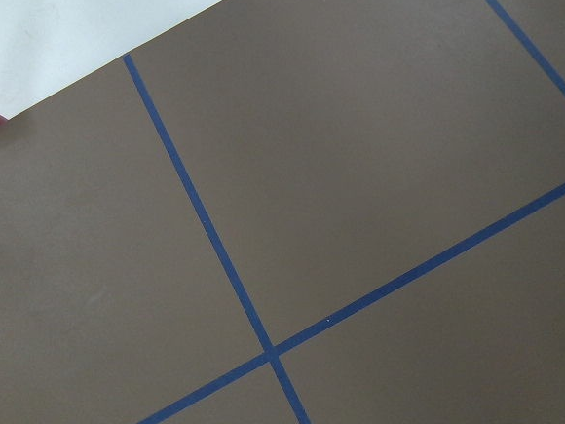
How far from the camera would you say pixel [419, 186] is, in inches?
18.1
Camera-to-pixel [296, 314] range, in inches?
17.9
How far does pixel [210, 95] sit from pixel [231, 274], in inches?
8.2
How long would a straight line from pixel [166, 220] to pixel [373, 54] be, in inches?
11.6
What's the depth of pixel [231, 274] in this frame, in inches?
18.7
